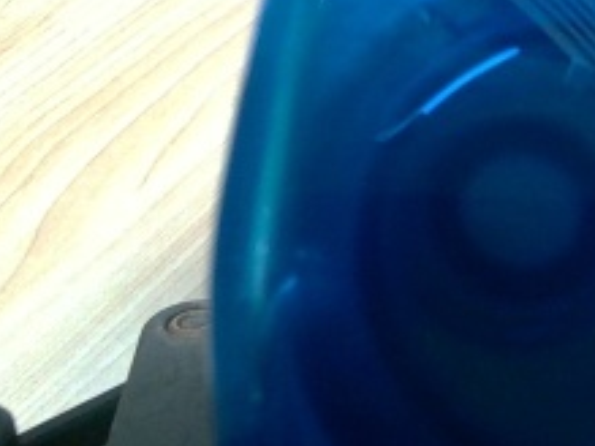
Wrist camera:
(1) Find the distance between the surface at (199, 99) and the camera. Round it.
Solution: 0.23 m.
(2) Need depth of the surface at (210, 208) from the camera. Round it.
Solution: 0.22 m.
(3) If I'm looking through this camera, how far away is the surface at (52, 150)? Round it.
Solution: 0.23 m.
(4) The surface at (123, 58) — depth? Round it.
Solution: 0.24 m.
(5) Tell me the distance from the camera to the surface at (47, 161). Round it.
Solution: 0.23 m.
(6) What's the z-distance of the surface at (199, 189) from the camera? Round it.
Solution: 0.22 m.
